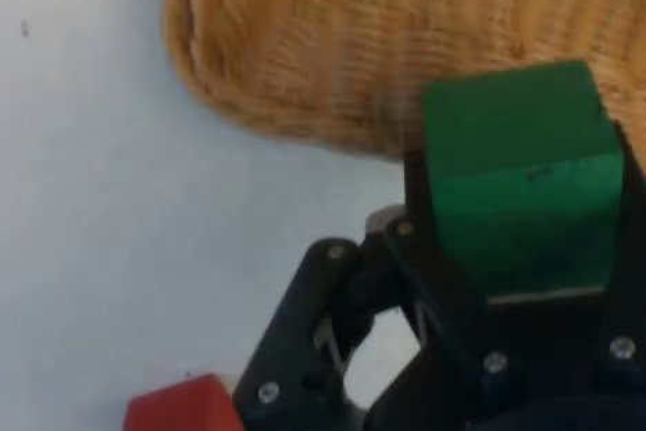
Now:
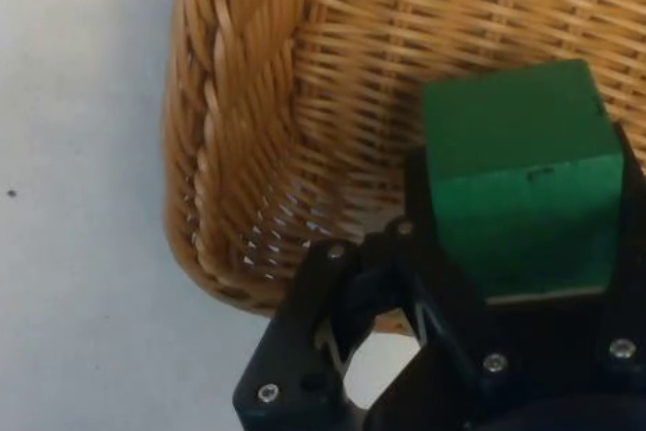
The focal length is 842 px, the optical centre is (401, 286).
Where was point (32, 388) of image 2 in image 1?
[40, 243]
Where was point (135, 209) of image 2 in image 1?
[136, 53]
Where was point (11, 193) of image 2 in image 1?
[21, 35]
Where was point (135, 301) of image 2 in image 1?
[137, 151]
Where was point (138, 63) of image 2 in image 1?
out of view
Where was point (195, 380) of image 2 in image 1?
[194, 238]
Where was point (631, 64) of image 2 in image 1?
out of view
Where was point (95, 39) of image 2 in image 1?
out of view
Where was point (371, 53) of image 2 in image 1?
out of view
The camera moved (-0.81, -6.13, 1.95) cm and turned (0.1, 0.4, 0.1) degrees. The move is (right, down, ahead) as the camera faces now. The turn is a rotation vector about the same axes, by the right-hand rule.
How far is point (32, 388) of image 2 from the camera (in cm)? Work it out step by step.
In image 1: (40, 243)
Lens distortion: small
Corrected for the turn = (40, 243) rotated by (-0.1, -0.4, -0.1) degrees = (33, 245)
Parallax in y = 245 − 388 = -143 px
Pixels from centre = 245 − 286 = -41 px
Depth = (focal length × move down − pixels from centre × move ahead) ÷ parallax = (842 × (-6.13) − (-41) × 1.95) ÷ (-143) = (-5161.46 − (-79.95)) ÷ (-143) = -5081.51 ÷ (-143) = 35.5 cm
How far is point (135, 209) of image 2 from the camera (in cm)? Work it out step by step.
In image 1: (136, 53)
Lens distortion: small
Corrected for the turn = (136, 53) rotated by (-0.1, -0.4, -0.1) degrees = (129, 55)
Parallax in y = 55 − 209 = -154 px
Pixels from centre = 55 − 286 = -231 px
Depth = (focal length × move down − pixels from centre × move ahead) ÷ parallax = (842 × (-6.13) − (-231) × 1.95) ÷ (-154) = (-5161.46 − (-450.45)) ÷ (-154) = -4711.01 ÷ (-154) = 30.6 cm
